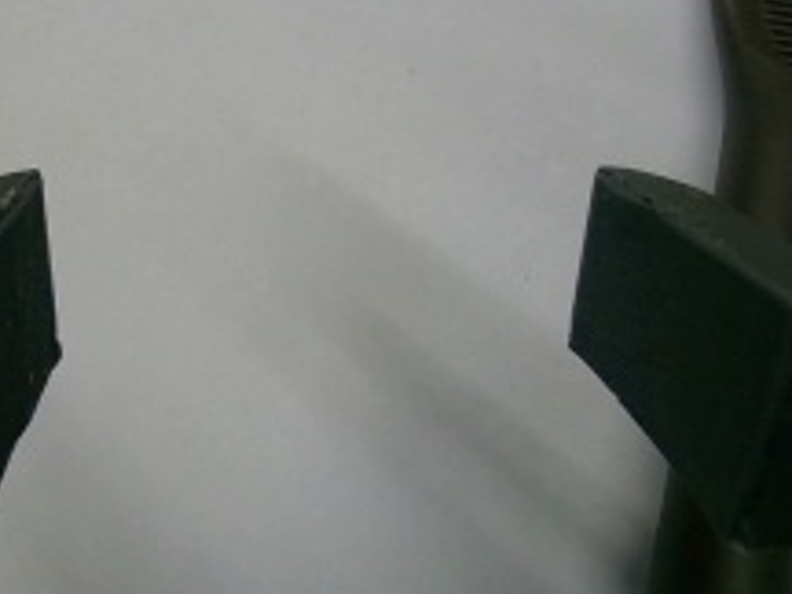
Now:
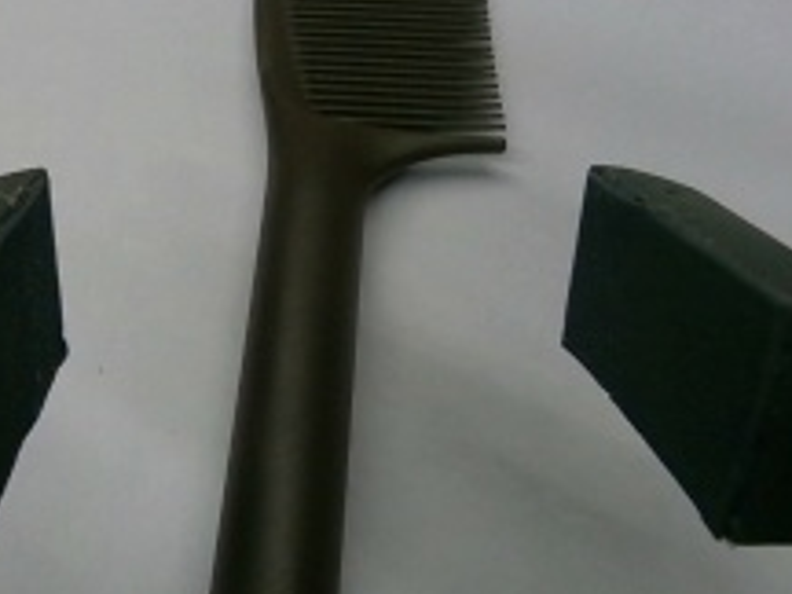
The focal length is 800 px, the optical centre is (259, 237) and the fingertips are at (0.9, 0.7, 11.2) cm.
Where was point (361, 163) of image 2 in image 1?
out of view
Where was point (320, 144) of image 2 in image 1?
out of view
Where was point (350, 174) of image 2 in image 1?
out of view
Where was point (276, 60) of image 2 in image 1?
[739, 8]
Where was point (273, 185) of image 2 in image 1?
[731, 134]
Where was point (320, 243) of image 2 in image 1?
out of view
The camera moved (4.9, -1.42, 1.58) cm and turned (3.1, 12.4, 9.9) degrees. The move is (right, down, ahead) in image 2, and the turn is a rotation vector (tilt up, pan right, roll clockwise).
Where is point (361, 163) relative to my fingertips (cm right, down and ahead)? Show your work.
Match in image 1: out of view, so can't triangulate
Depth by eye ≈ 15.0 cm
Right of the camera = (x - centre x) · depth / focal length = (361 - 259) · 15.0 / 800 = 1.9 cm
Down from the camera = (y - centre y) · depth / focal length = (163 - 237) · 15.0 / 800 = -1.4 cm
Offset = (right, down, depth) - fingertips = (1.9, -1.4, 15.0) - (0.9, 0.7, 11.2) = (1.0, -2.1, 3.8) cm
Is that point where the fingertips would close? no
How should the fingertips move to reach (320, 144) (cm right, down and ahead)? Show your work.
Match in image 1: out of view, so can't triangulate
Depth by eye ≈ 15.2 cm
Right of the camera = (x - centre x) · depth / focal length = (320 - 259) · 15.2 / 800 = 1.2 cm
Down from the camera = (y - centre y) · depth / focal length = (144 - 237) · 15.2 / 800 = -1.8 cm
Offset = (right, down, depth) - fingertips = (1.2, -1.8, 15.2) - (0.9, 0.7, 11.2) = (0.3, -2.5, 4.0) cm
Is that point where the fingertips would close? no
